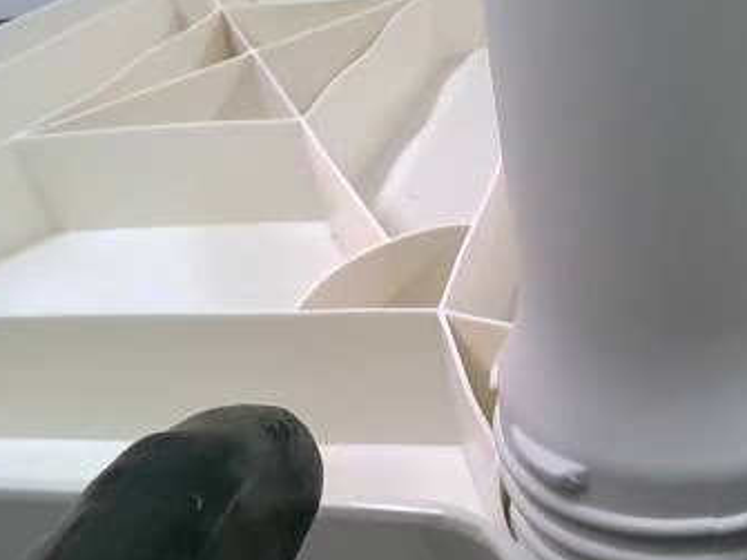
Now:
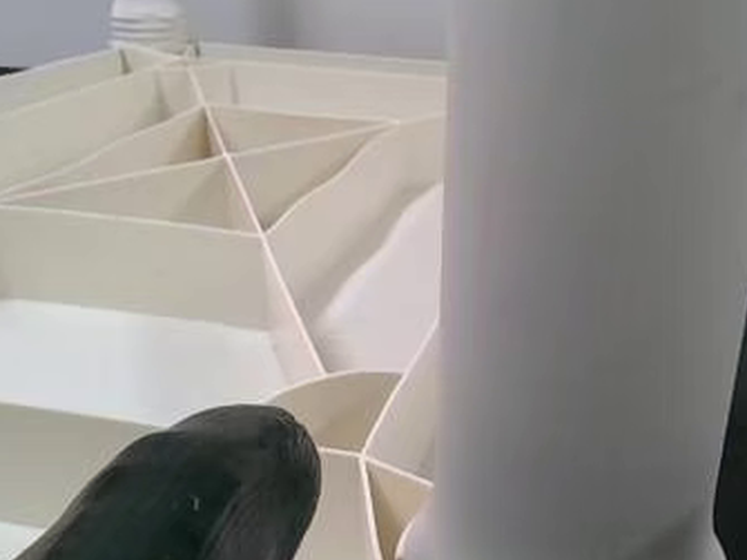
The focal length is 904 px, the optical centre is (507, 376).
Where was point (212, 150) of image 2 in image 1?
[237, 49]
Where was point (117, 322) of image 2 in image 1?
[172, 235]
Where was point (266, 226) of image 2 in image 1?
[303, 109]
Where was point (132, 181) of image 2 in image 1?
[162, 91]
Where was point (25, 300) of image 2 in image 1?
[79, 228]
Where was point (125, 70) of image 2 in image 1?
out of view
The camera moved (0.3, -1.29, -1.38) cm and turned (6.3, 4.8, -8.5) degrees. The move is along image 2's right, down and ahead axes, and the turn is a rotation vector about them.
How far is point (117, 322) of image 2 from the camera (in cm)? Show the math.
Match in image 1: (172, 235)
Lens distortion: small
With the camera's turn undone = (172, 235) rotated by (-6.3, -4.8, 8.5) degrees = (107, 278)
Parallax in y = 278 − 322 = -44 px
Pixels from centre = 278 − 376 = -98 px
Depth = (focal length × move down − pixels from centre × move ahead) / parallax = (904 × (-1.29) − (-98) × (-1.38)) / (-44) = (-1166.16 − 135.24) / (-44) = -1301.4 / (-44) = 29.6 cm
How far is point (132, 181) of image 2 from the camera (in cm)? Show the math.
Match in image 1: (162, 91)
Lens distortion: small
With the camera's turn undone = (162, 91) rotated by (-6.3, -4.8, 8.5) degrees = (124, 136)
Parallax in y = 136 − 181 = -45 px
Pixels from centre = 136 − 376 = -240 px
Depth = (focal length × move down − pixels from centre × move ahead) / parallax = (904 × (-1.29) − (-240) × (-1.38)) / (-45) = (-1166.16 − 331.2) / (-45) = -1497.36 / (-45) = 33.3 cm
